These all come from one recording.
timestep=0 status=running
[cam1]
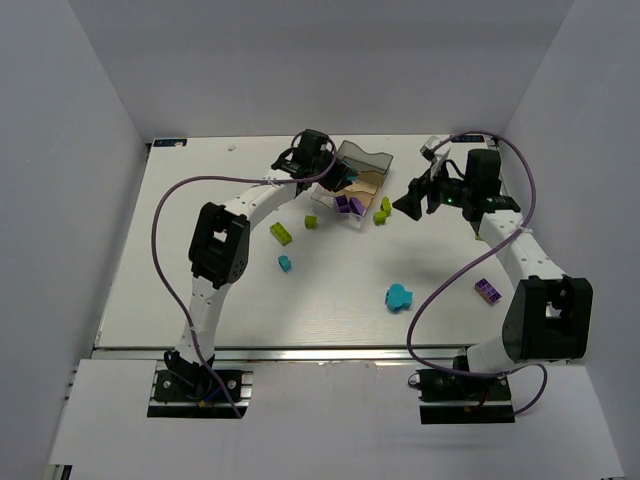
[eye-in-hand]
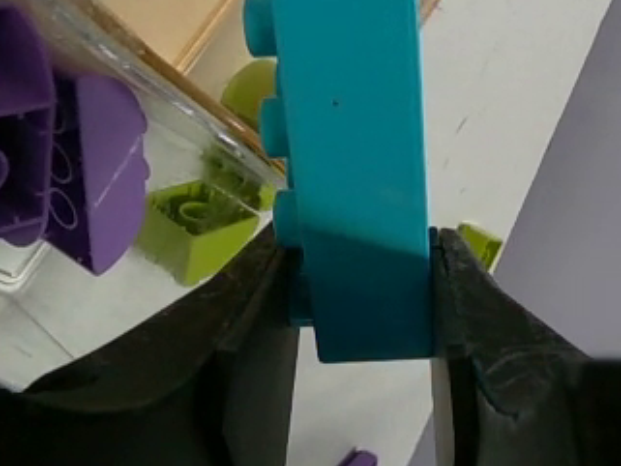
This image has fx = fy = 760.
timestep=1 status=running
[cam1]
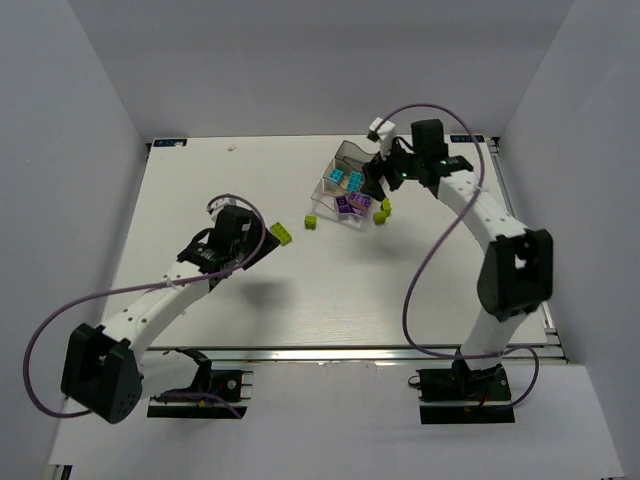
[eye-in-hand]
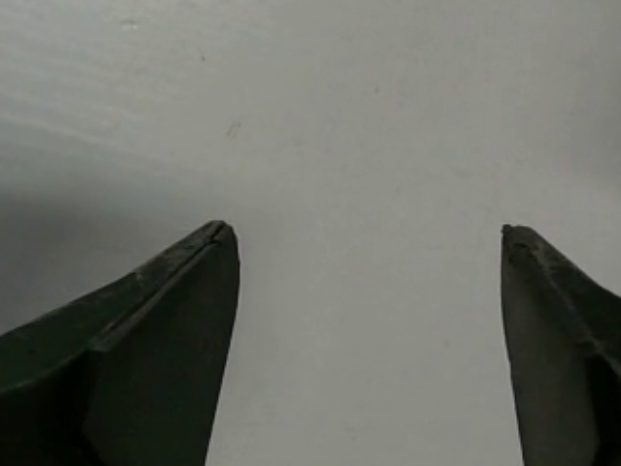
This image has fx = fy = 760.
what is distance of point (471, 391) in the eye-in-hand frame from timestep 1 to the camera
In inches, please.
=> Its depth is about 14.0 inches.
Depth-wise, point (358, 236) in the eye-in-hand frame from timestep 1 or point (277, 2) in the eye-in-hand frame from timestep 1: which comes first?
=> Closer: point (277, 2) in the eye-in-hand frame from timestep 1
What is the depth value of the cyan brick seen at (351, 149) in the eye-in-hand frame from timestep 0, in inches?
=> Somewhere near 4.4 inches.
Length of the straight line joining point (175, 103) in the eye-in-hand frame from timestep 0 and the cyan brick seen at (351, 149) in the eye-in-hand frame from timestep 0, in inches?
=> approx 3.6 inches
